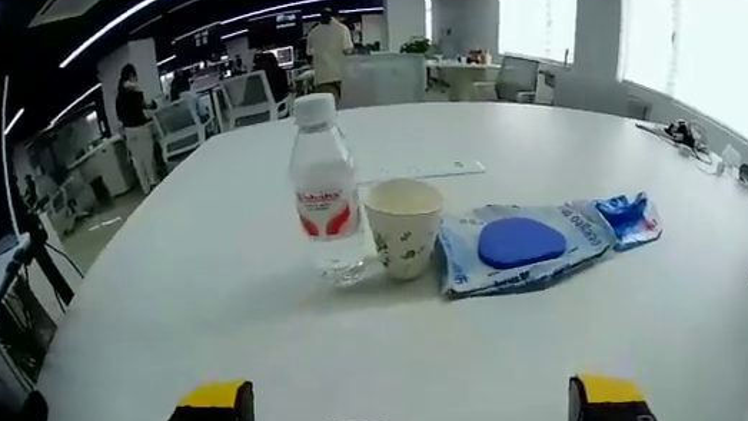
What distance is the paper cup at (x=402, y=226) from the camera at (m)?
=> 0.249 m
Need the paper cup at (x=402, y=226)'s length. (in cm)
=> 9.4 cm
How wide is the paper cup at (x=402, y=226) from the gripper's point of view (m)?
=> 0.060 m
